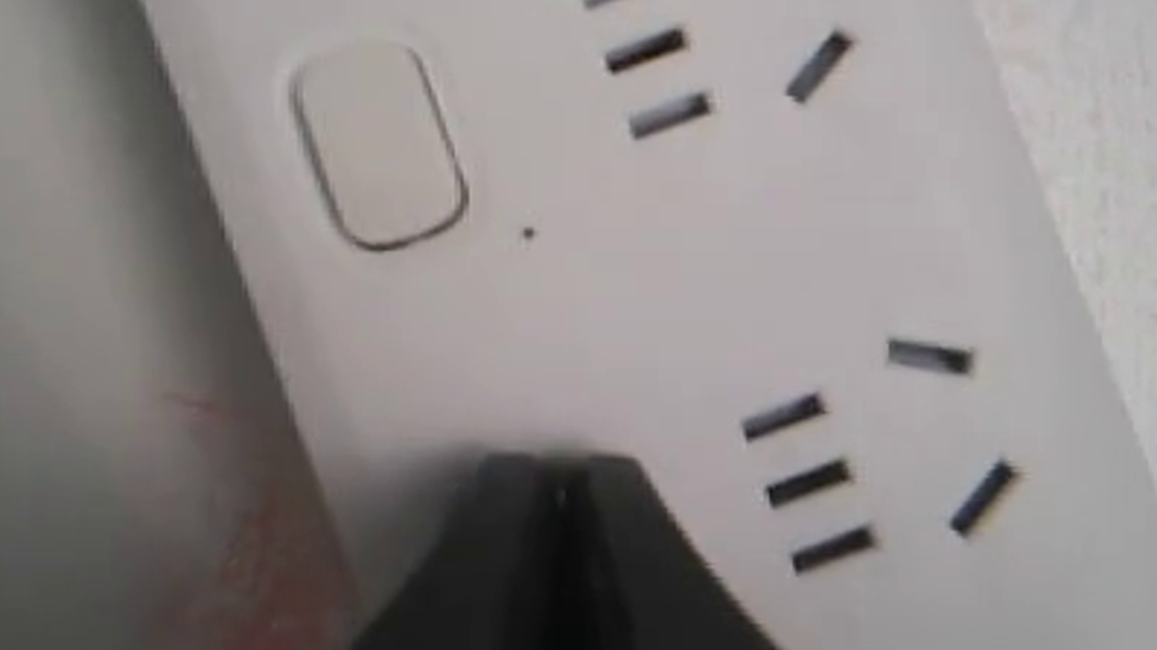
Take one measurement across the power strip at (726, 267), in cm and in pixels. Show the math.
Physical size ≈ 7.0 cm
Edges: (302, 423), (1024, 159)
Size in the image = √((1024 − 302)² + (423 − 159)²) = 769 px
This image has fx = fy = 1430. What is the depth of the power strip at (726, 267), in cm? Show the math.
Distance from the camera = focal length × physical size / size in the image = 1430 × 7.0 / 769 = 13.0 cm
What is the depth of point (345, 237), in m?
0.127
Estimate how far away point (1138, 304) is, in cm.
15.9
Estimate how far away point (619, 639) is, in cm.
8.7
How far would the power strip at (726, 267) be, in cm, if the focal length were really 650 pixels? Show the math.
Distance from the camera = focal length × physical size / size in the image = 650 × 7.0 / 769 = 5.9 cm
